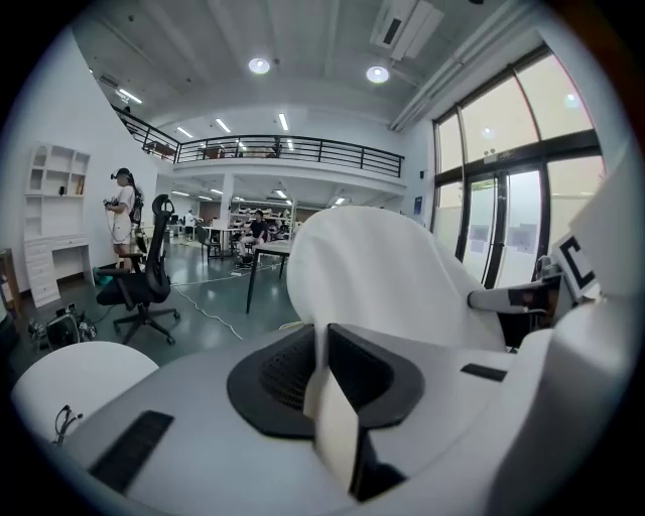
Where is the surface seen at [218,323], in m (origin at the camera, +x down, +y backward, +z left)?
(0.648, -1.183, 0.949)

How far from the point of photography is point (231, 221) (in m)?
4.11

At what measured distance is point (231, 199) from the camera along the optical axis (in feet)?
12.54

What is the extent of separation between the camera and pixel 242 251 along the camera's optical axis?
11.252 ft

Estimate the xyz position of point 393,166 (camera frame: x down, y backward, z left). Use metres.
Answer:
(-2.644, -3.989, -2.226)

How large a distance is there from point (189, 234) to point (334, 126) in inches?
266.70

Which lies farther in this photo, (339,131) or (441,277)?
(339,131)

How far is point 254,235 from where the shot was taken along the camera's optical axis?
354.2 cm

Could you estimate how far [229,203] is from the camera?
12.446 feet

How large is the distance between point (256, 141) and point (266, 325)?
4838 millimetres

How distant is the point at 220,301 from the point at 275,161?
3605 mm

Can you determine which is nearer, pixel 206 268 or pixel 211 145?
pixel 206 268

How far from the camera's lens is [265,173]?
367.5 cm

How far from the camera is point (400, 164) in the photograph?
3.98 meters

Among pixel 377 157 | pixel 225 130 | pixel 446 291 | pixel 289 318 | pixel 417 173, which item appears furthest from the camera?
pixel 225 130

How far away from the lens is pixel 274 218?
4056 mm

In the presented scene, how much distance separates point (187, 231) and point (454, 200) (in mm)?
8829

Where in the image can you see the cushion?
(383,271)
